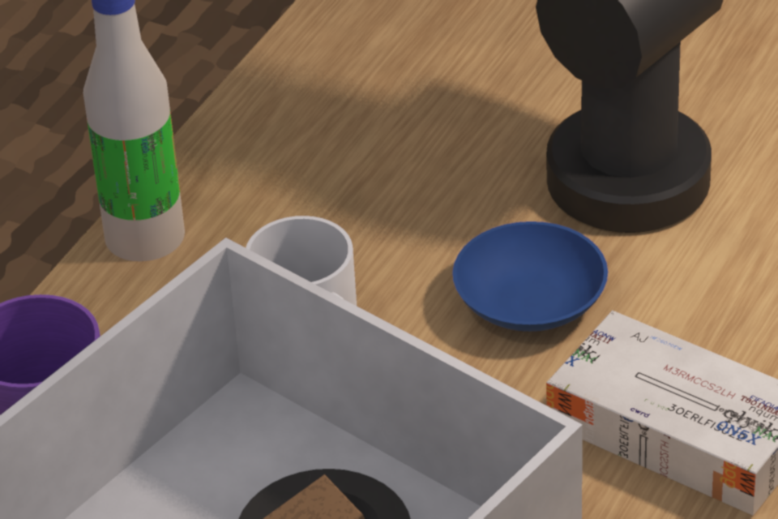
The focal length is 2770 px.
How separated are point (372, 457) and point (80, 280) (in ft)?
0.95

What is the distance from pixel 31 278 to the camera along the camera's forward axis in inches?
121.67

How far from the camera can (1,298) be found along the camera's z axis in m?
3.07

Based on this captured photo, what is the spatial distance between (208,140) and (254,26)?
50.87 inches

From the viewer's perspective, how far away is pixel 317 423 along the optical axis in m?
1.91

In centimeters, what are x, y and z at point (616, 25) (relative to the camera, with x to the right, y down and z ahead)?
(15.8, -16.3, 192.6)

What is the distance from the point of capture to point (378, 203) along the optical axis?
2086mm

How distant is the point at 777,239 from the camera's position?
2035mm

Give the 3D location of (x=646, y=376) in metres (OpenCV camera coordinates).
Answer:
(0.174, 0.079, 1.873)

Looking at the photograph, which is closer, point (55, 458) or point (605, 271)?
point (55, 458)

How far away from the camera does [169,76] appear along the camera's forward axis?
3.36 m

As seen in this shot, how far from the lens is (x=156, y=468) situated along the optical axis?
188.1 cm

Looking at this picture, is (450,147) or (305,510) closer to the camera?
(305,510)

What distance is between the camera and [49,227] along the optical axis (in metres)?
3.15

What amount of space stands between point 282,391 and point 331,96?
343 mm

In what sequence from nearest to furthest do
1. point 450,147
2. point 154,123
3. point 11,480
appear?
point 11,480 < point 154,123 < point 450,147

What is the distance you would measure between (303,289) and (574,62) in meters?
0.28
